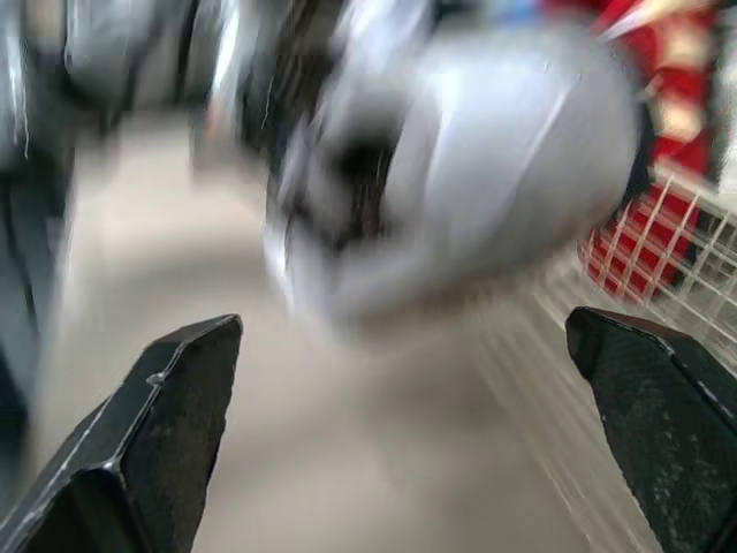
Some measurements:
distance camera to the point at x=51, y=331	0.308 meters
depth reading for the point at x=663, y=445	0.070 meters
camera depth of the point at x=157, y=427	0.063 meters
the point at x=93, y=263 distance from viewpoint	0.365 meters
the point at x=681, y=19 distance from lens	0.171 meters
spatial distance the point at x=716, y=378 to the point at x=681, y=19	0.173 meters
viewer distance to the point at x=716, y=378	0.065 meters
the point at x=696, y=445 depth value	0.064 meters
